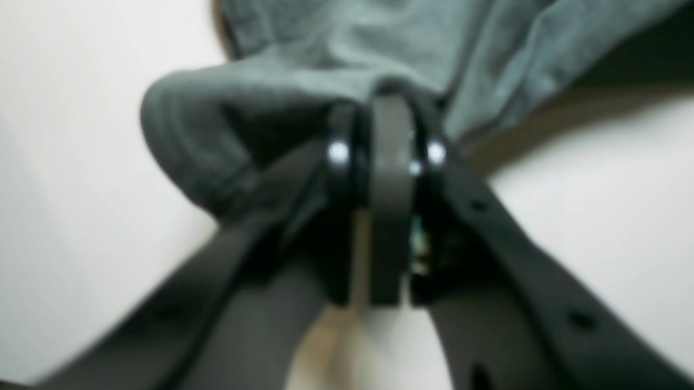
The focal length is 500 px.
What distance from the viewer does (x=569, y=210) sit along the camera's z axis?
0.192 metres

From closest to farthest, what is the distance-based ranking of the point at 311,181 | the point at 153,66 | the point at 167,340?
1. the point at 167,340
2. the point at 311,181
3. the point at 153,66

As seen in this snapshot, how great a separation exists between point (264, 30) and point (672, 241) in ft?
0.585

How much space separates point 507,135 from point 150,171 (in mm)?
159

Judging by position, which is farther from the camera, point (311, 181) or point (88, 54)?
point (88, 54)

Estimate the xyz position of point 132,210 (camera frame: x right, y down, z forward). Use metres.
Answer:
(-0.097, 0.007, 0.232)

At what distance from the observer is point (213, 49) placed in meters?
0.223

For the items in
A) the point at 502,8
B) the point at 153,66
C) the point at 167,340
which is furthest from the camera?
the point at 153,66

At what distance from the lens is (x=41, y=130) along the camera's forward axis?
241mm

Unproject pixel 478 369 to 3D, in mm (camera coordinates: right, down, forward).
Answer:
(21, 28, 81)

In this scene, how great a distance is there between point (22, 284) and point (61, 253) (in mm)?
25

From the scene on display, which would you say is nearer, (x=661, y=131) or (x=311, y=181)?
(x=311, y=181)

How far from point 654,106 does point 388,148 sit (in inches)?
5.80

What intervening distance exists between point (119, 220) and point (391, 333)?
13.3 cm

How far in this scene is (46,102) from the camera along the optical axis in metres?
0.240

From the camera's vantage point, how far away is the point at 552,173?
19.4 centimetres

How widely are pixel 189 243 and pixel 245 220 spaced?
154 mm

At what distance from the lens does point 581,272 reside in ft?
0.624

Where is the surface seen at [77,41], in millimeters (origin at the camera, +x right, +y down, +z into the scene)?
(-128, -73, 237)

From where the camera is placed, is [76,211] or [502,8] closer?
[502,8]

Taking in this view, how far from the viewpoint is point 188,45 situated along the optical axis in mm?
226

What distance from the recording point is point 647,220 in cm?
18.7

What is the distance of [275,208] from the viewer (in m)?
0.085
